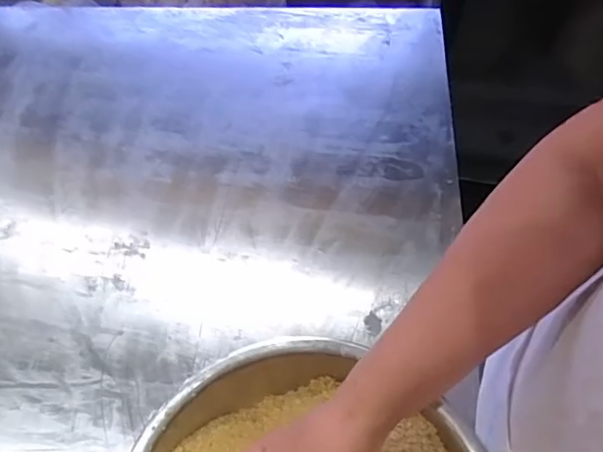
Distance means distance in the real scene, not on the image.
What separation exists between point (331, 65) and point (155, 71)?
27.9 centimetres

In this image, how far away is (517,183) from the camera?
0.367 m

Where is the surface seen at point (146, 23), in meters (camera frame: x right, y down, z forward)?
(-0.266, -0.348, 0.876)

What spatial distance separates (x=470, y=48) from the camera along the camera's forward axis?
1158 mm

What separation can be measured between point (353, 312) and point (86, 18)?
0.681 m

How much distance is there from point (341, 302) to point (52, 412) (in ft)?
1.155

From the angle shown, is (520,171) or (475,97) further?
(475,97)

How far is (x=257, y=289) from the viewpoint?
0.653m

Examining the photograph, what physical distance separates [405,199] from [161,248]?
0.328 m

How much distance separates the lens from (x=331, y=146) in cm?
75.0

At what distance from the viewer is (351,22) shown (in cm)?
87.1

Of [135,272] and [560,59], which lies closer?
[135,272]

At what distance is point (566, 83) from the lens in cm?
128.3

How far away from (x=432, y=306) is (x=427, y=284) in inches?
0.61

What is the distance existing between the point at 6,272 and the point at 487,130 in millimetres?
1212

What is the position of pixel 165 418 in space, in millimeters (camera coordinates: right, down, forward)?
(-125, 177, 482)

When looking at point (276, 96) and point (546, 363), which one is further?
point (276, 96)

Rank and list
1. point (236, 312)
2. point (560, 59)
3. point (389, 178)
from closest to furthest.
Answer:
point (236, 312) → point (389, 178) → point (560, 59)

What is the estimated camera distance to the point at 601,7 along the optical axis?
3.493 feet

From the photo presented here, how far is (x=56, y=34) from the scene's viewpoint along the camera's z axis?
84.7cm

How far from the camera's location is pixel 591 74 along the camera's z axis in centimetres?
125.7

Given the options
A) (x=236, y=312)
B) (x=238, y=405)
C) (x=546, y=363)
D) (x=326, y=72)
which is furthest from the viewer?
(x=326, y=72)

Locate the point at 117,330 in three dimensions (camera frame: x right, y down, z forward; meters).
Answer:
(-0.222, 0.125, 0.624)
